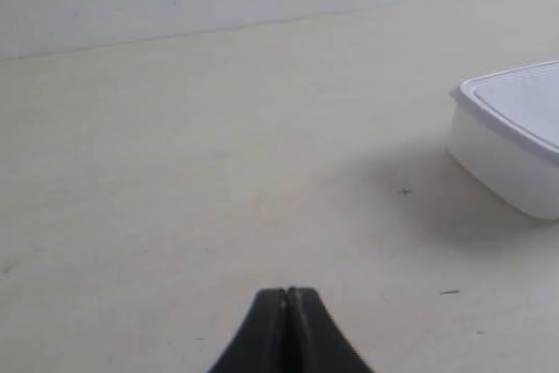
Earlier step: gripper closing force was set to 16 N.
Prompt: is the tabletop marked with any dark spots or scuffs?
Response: Yes, there are a few small dark marks on it.

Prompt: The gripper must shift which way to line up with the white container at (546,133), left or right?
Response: right

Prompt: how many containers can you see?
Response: Just one

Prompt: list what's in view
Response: Pale tabletop, lidded white container, dark gripper tip

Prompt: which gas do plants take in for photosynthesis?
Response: Plants take in carbon dioxide for photosynthesis.

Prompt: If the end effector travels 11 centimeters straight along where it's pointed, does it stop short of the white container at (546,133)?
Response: Yep

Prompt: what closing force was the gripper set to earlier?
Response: It was set to 16 N.

